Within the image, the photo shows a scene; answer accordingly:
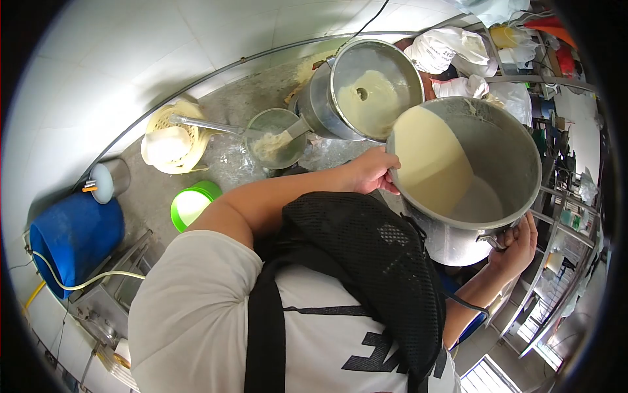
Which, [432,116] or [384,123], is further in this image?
[384,123]

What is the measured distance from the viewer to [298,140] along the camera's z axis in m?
0.960

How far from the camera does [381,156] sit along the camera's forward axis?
364mm

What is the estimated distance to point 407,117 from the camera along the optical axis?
0.437 m

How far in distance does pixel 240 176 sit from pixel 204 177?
0.890ft

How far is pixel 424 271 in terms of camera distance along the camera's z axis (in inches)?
6.21

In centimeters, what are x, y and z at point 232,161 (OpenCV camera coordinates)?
(-50.8, -25.5, 123.7)

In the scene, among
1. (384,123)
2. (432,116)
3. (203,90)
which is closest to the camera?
(432,116)

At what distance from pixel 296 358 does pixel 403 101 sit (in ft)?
2.277

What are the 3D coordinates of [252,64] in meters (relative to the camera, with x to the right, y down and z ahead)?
(-0.348, -0.826, 0.989)

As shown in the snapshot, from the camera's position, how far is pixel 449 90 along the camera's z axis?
3.623 feet

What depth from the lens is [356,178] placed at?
368 mm

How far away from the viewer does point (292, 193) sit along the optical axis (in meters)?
0.326

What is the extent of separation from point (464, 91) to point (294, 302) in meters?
1.701

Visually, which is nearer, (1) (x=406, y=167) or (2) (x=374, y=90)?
(1) (x=406, y=167)

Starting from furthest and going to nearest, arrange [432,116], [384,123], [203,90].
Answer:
[203,90] > [384,123] > [432,116]

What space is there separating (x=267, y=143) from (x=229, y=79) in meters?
0.587

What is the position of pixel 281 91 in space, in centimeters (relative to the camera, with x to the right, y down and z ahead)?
(-18.0, -70.3, 116.4)

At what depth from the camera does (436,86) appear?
1.177 metres

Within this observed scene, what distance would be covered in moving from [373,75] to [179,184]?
1.314 metres

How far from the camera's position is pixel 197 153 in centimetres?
77.7

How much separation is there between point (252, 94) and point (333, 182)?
3.570 feet
